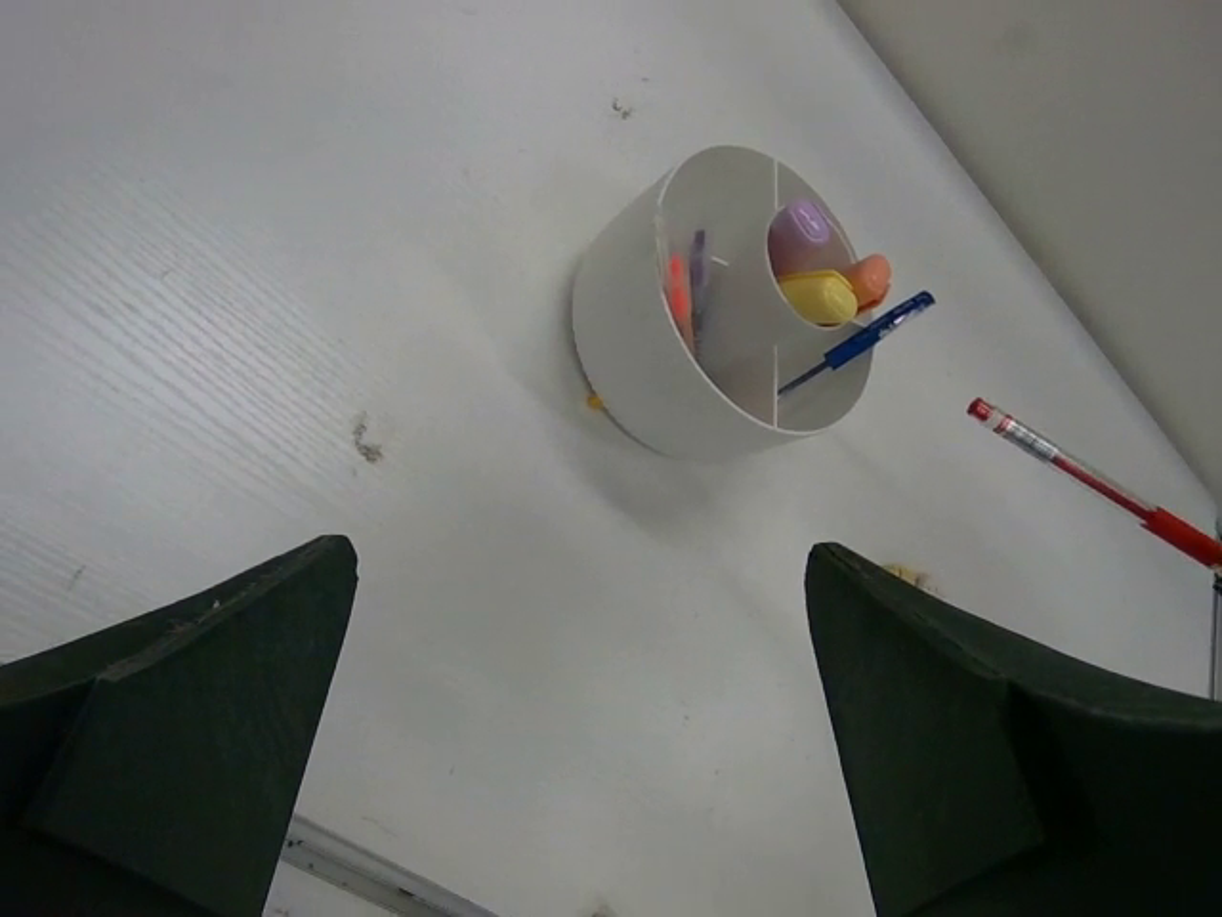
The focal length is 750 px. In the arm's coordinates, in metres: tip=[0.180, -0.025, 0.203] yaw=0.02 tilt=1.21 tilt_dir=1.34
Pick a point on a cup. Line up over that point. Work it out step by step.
Cup: at (650, 337)
Spot straight below the gripper: (330, 609)
Error right in the image ≈ 0.106 m
Error up in the image ≈ 0.119 m
Image right, in the arm's axes = (cos(yaw), sin(yaw)) = (cos(0.02), sin(0.02)) = (1.000, 0.020)
Image up, in the arm's axes = (-sin(yaw), cos(yaw)) = (-0.020, 1.000)
Move = error right · image right + error up · image up = 0.106 · (1.000, 0.020) + 0.119 · (-0.020, 1.000) = (0.104, 0.121) m
New position = tip + move = (0.180, -0.025) + (0.104, 0.121) = (0.284, 0.096) m
Distance to move = √(0.104² + 0.121²) = 0.160 m
Already lined up (within 0.02 m)? 0.160 ≥ 0.02, so no
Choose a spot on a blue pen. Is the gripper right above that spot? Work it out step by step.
Blue pen: at (862, 341)
Spot straight below the gripper: (330, 609)
Error right in the image ≈ 0.228 m
Error up in the image ≈ 0.140 m
Image right, in the arm's axes = (cos(yaw), sin(yaw)) = (cos(0.02), sin(0.02)) = (1.000, 0.020)
Image up, in the arm's axes = (-sin(yaw), cos(yaw)) = (-0.020, 1.000)
Move = error right · image right + error up · image up = 0.228 · (1.000, 0.020) + 0.140 · (-0.020, 1.000) = (0.225, 0.145) m
New position = tip + move = (0.180, -0.025) + (0.225, 0.145) = (0.405, 0.120) m
Distance to move = √(0.225² + 0.145²) = 0.268 m
Lined up (within 0.02 m)? 0.268 ≥ 0.02, so no
